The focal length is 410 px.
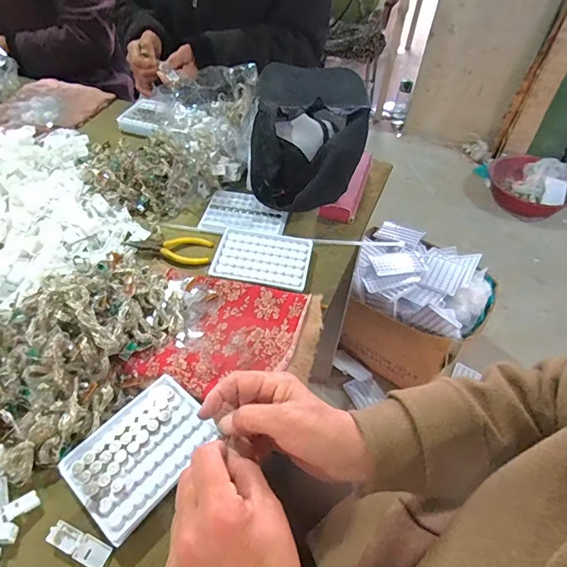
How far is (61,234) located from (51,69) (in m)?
0.85

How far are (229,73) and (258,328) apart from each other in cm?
46.5

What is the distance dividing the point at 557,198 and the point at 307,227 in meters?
1.45

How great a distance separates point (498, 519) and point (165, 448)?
0.913 feet

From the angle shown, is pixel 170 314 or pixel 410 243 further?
pixel 410 243

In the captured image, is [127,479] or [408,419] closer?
[408,419]

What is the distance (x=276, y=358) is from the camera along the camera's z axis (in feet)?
1.51

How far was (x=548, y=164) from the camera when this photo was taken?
1696mm

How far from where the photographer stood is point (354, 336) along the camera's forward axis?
1.17 meters

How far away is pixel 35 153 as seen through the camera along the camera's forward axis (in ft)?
2.24

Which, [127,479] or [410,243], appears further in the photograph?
[410,243]

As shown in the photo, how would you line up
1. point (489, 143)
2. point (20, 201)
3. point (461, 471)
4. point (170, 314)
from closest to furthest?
point (461, 471)
point (170, 314)
point (20, 201)
point (489, 143)

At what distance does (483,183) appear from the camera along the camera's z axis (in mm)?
1849

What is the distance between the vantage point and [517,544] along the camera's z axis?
244 mm

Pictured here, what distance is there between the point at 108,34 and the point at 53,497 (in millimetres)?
1149

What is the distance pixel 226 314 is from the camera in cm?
50.0

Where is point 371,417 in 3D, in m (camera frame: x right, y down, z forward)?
(0.070, 0.107, 0.332)

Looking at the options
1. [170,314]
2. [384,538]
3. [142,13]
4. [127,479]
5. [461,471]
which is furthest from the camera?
[142,13]

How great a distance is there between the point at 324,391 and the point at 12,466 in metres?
0.92

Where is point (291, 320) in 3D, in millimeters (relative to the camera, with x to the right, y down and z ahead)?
(10, 45, 493)

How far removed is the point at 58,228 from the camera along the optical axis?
0.57 meters

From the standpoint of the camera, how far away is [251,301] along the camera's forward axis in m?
0.51

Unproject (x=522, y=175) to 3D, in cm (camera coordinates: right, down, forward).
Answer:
(100.3, -45.4, 176.3)
